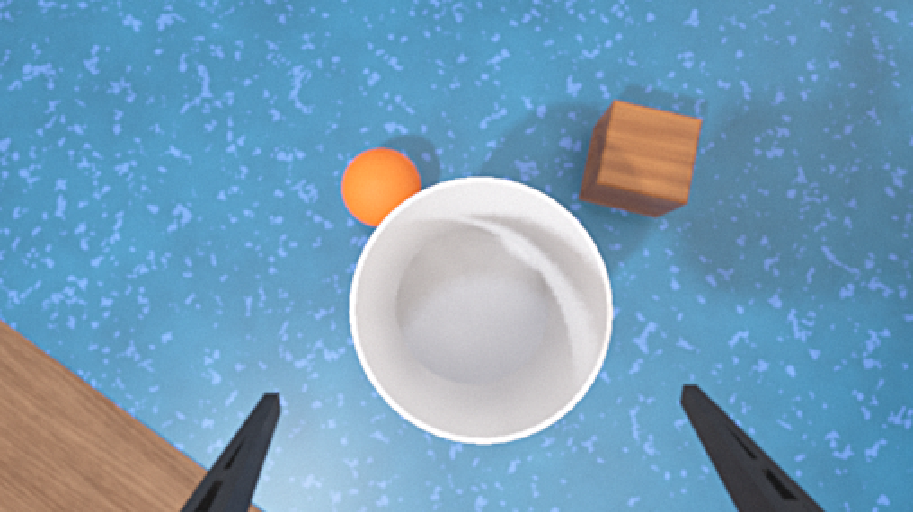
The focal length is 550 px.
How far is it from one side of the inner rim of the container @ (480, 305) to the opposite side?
About 86 millimetres.
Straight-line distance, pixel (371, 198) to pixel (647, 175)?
About 140 millimetres.
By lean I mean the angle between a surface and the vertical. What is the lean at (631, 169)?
About 90 degrees.
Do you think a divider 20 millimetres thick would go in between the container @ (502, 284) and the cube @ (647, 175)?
Yes.
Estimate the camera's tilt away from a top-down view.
About 5 degrees.
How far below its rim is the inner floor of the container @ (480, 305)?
About 121 millimetres.
